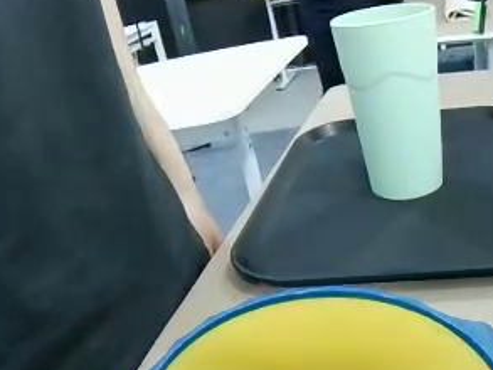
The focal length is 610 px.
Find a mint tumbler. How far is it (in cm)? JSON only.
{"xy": [387, 46], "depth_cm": 45.6}
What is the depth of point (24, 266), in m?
0.32
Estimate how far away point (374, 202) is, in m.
0.53
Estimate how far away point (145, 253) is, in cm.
41.9
